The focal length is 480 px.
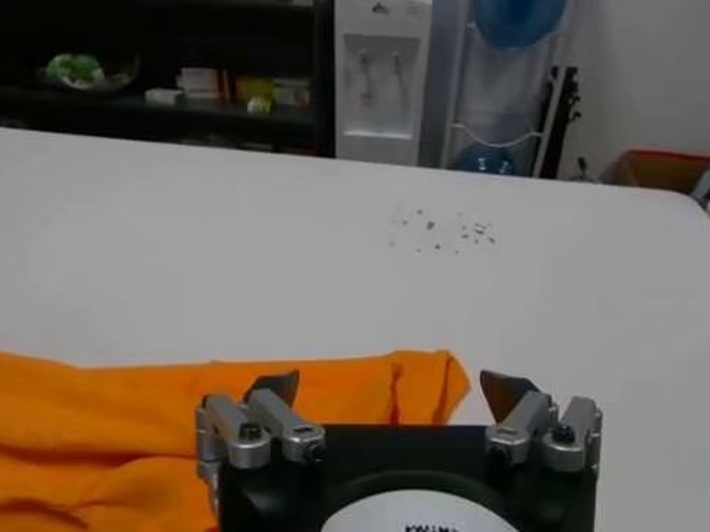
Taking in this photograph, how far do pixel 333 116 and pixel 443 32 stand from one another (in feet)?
1.63

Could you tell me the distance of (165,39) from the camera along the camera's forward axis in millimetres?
1906

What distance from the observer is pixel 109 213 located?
0.55m

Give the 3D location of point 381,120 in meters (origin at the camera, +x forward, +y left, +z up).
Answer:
(1.627, -0.089, 0.492)

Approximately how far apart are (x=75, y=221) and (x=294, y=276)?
0.27 metres

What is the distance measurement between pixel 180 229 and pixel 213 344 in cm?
19.0

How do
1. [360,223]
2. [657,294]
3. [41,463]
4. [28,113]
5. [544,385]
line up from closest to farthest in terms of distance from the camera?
[41,463]
[544,385]
[657,294]
[360,223]
[28,113]

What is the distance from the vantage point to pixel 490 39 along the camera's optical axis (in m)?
1.43

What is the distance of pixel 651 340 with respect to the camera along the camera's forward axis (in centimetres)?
39.6

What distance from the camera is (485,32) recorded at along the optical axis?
142.9 centimetres

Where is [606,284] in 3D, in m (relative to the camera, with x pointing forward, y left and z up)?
(0.458, -0.245, -0.018)

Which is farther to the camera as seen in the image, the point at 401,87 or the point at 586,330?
the point at 401,87

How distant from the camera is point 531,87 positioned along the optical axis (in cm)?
179.1

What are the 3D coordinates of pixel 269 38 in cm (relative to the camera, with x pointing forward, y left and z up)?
(182.6, 32.2, 86.2)

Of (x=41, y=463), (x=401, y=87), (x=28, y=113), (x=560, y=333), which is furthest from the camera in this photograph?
(x=28, y=113)

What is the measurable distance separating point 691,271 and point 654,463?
25.9 cm

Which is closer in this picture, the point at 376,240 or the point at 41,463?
the point at 41,463

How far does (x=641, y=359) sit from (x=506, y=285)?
0.421 feet

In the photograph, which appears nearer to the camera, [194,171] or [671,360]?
[671,360]

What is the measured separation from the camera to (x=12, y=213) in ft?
1.79

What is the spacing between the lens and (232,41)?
6.101 ft

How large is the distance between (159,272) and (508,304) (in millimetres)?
329

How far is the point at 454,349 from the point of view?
15.20 inches
